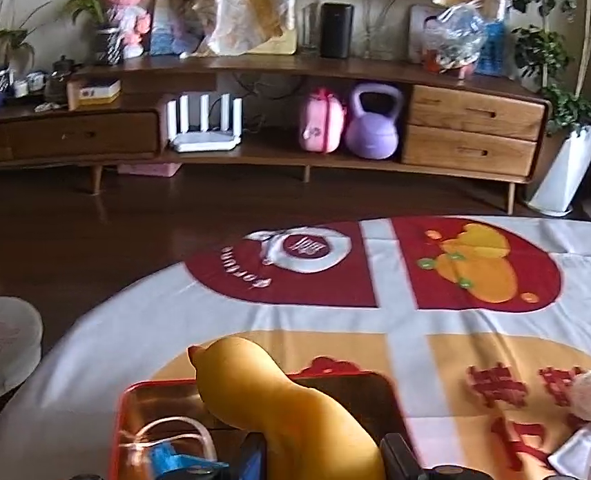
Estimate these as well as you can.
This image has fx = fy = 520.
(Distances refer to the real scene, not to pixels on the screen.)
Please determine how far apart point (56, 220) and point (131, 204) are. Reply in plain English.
As the crow flies, point (56, 220) to point (131, 204) is 0.28 m.

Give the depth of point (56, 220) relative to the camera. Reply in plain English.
From where the picture was taken, point (56, 220) is about 1.67 m away.

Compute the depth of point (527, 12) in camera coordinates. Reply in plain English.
The range from the camera to point (527, 12) is 1.69 m.

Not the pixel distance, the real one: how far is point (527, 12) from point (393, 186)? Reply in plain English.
Point (527, 12) and point (393, 186) sit about 0.88 m from each other.

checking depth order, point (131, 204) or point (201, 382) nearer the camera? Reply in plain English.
Comparing point (131, 204) and point (201, 382), the smaller distance from the camera belongs to point (201, 382).

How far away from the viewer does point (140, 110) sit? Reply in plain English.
Along the camera's viewing axis, point (140, 110) is 1.66 m out.

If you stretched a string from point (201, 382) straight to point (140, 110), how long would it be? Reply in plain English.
Point (201, 382) and point (140, 110) sit about 1.65 m from each other.

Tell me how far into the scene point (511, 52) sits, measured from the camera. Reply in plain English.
The depth at point (511, 52) is 1.81 m.

